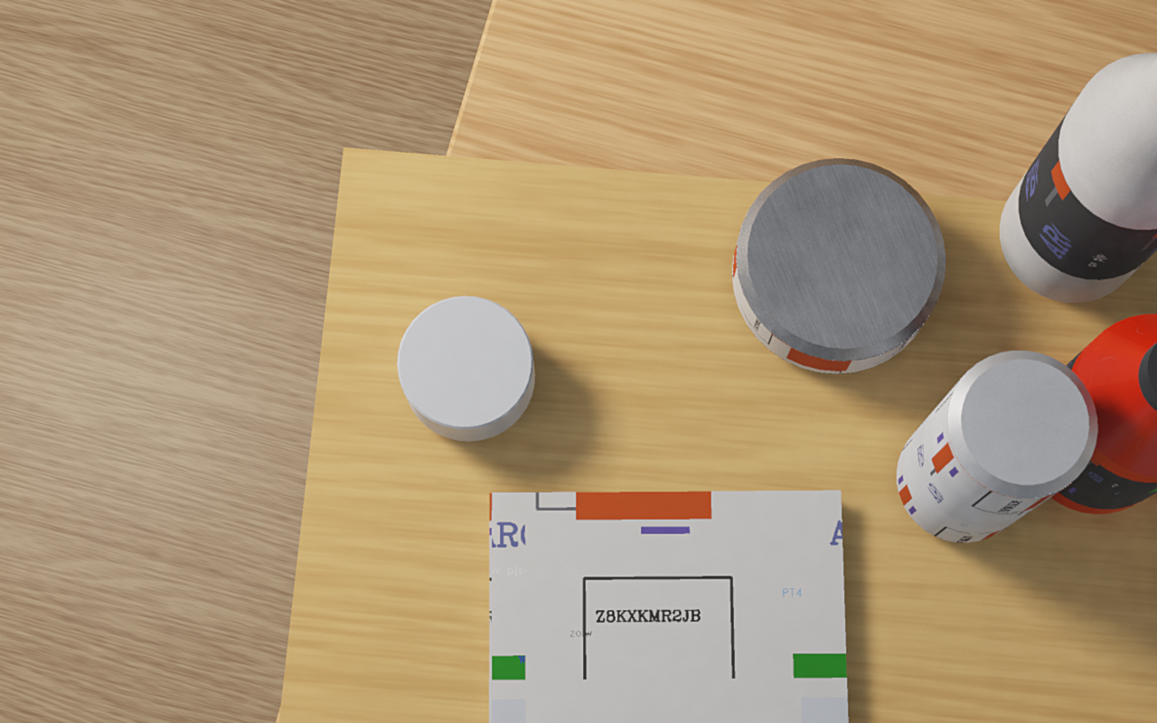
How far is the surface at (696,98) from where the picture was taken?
36.2 in
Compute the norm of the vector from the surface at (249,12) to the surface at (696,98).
34.9 in
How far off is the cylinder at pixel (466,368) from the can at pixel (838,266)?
6.1 in
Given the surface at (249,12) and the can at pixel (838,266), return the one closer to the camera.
the can at pixel (838,266)
